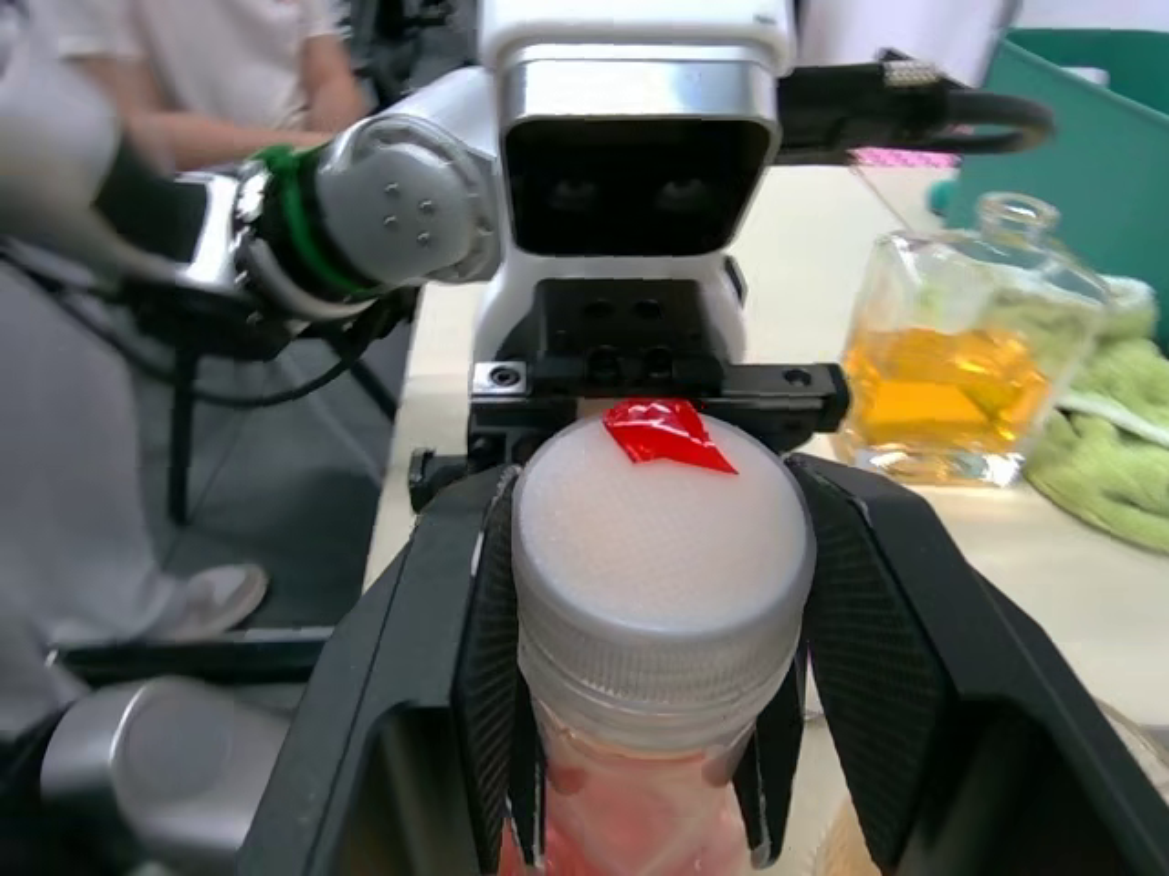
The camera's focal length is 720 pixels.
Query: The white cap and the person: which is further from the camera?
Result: The person.
